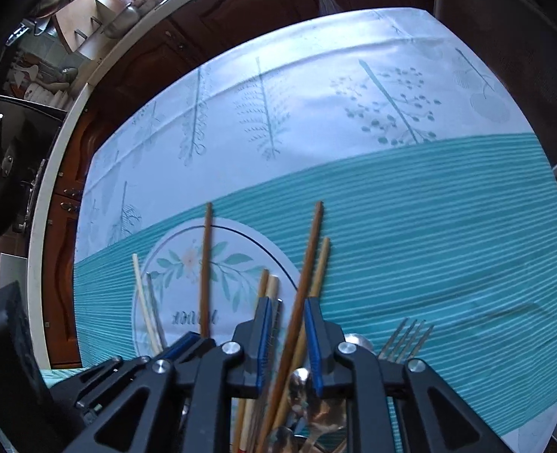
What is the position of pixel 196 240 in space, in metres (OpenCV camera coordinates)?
(-0.068, 0.011, 0.183)

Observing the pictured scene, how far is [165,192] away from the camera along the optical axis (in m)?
0.217

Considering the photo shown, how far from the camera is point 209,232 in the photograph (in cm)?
17.8

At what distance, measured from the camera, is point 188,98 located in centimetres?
25.4

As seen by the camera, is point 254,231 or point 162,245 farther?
point 162,245

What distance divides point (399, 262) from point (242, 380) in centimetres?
10.6

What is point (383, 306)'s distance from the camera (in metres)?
0.119

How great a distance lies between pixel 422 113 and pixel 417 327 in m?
0.153

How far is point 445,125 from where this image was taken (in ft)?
0.421

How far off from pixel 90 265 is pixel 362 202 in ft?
1.233

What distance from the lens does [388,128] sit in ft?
0.475

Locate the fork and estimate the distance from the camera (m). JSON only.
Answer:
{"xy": [406, 338], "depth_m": 0.107}

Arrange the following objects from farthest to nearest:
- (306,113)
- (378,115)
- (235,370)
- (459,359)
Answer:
1. (306,113)
2. (378,115)
3. (459,359)
4. (235,370)

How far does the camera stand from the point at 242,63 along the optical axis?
0.771 ft

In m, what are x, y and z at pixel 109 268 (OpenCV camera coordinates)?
(-0.220, 0.049, 0.238)

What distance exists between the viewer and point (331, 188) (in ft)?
0.491

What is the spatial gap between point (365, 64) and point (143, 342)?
13.77 inches

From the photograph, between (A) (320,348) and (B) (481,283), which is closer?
(A) (320,348)
